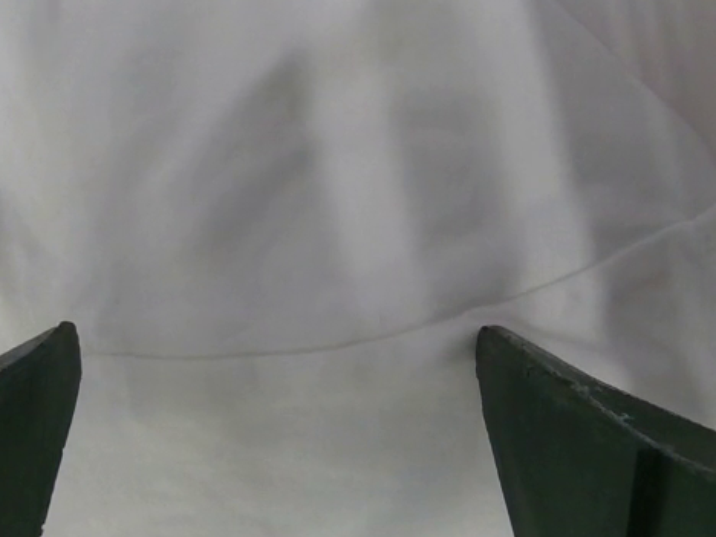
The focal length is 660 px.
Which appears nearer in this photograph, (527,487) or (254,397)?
(527,487)

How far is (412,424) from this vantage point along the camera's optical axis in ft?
0.518

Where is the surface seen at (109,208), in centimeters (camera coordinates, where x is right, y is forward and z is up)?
(-5.9, 15.2, 1.4)

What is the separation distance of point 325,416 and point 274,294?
3.1 cm

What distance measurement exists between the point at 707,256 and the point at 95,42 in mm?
147

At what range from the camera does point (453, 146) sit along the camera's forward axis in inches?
5.92

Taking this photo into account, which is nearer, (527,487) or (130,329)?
(527,487)

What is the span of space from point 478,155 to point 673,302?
5.5 centimetres

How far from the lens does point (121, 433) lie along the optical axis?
0.159 m

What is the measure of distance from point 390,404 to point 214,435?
0.043 m

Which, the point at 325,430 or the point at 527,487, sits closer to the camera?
the point at 527,487

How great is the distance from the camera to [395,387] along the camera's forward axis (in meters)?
0.157

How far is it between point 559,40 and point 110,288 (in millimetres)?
117

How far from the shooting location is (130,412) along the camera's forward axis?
6.21 inches

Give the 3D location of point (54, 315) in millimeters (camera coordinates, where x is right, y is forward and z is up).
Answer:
(-74, 155, -12)

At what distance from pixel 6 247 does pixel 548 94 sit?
0.132 m

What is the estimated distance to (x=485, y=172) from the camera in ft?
0.496

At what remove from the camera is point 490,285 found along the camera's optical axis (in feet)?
0.506

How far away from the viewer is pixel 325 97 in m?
0.149

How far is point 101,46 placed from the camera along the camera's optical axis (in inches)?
5.80

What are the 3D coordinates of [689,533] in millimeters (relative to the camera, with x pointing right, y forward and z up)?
(36, 76, -29)
